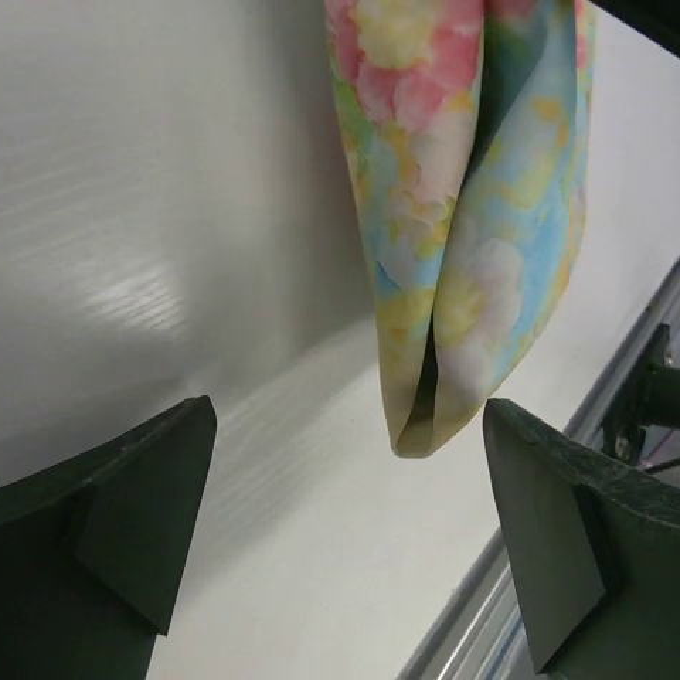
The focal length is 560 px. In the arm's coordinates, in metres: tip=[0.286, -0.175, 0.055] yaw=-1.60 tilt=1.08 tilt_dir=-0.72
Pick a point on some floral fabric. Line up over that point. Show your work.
Floral fabric: at (461, 95)
Spot straight below the gripper: (240, 385)
Offset right in the picture ≈ 0.010 m
Offset up in the picture ≈ 0.076 m
Picture right, in the arm's axes = (cos(yaw), sin(yaw)) = (cos(-1.60), sin(-1.60)) = (-0.029, -1.000)
Picture up, in the arm's axes = (-sin(yaw), cos(yaw)) = (1.000, -0.029)
Move = offset right * picture right + offset up * picture up = 0.010 * (-0.029, -1.000) + 0.076 * (1.000, -0.029) = (0.076, -0.012) m
Target = tip + move = (0.286, -0.175) + (0.076, -0.012) = (0.362, -0.187) m
Length of the move = sqrt(0.076^2 + (-0.012)^2) = 0.077 m
Lined up before moving (within 0.02 m)? 0.077 >= 0.02, so no
